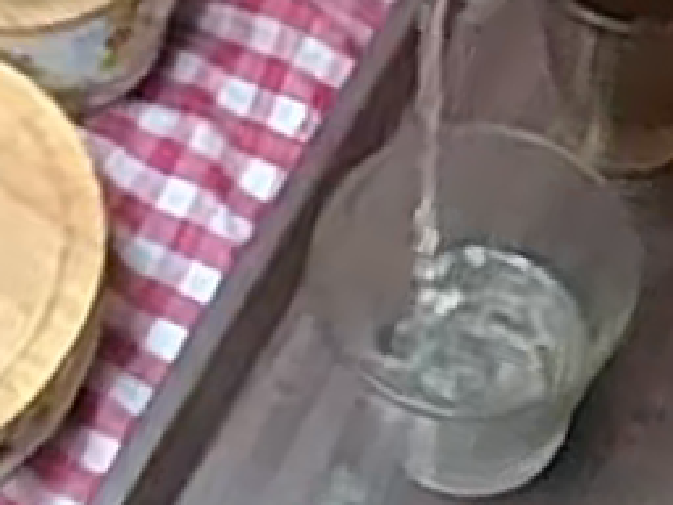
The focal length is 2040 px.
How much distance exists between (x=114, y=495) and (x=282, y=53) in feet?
0.55

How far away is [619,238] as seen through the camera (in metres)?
0.62

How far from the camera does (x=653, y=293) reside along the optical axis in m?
0.68

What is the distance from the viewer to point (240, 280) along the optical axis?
0.68m

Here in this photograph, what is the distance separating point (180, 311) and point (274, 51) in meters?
0.10

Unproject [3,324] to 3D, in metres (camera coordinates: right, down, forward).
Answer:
(-0.102, 0.022, 0.635)

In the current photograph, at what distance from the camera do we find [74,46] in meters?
0.68

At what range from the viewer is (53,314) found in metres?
0.63

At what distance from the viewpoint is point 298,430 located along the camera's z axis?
26.11 inches

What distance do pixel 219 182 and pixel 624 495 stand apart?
0.18 metres

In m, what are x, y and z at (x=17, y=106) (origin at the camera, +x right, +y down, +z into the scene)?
(-0.103, -0.047, 0.666)

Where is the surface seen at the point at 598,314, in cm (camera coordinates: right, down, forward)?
(7.9, 1.9, 61.7)

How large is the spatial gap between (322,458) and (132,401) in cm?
6.6

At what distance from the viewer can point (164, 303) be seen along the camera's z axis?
2.269ft

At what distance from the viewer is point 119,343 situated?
677 millimetres

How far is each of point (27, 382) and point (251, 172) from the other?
127mm

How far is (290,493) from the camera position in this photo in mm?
655
